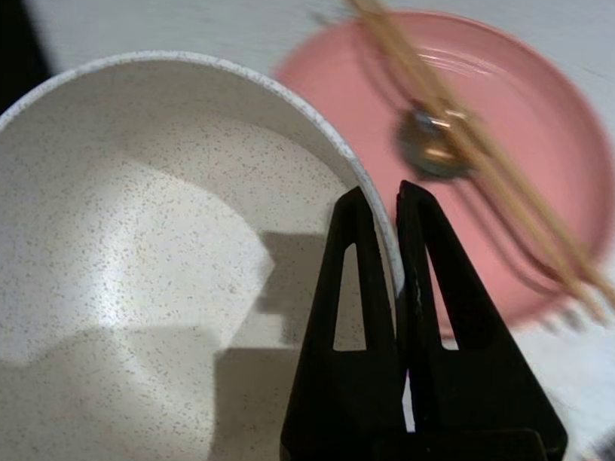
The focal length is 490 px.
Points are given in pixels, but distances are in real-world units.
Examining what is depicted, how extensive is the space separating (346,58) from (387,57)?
2.6cm

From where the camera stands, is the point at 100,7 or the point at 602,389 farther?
the point at 100,7

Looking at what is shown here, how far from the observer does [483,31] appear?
0.302 m

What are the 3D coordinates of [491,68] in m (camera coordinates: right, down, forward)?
(0.114, -0.101, 0.298)

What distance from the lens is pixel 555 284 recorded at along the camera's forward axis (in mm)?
242

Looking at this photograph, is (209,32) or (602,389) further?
(209,32)

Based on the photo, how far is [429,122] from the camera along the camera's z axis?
271mm

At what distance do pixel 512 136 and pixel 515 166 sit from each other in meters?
0.023

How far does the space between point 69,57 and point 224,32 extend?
0.092 m

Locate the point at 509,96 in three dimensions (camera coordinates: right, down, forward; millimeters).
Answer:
(123, -82, 292)

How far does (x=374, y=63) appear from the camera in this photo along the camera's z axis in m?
0.293

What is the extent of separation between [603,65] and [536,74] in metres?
0.093

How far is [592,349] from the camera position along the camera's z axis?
0.250 m

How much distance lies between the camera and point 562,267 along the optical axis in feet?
0.784

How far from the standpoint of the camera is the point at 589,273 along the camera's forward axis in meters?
0.244

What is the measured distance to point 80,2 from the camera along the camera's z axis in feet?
1.029

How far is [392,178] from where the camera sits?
10.70 inches

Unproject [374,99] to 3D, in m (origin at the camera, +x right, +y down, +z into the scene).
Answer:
(0.039, -0.077, 0.287)

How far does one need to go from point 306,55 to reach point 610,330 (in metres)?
0.227

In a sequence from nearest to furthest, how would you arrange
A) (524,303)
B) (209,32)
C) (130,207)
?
(130,207)
(524,303)
(209,32)

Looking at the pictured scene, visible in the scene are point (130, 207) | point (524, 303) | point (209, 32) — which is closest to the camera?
point (130, 207)

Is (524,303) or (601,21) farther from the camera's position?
(601,21)

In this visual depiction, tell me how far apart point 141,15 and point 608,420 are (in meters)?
0.352
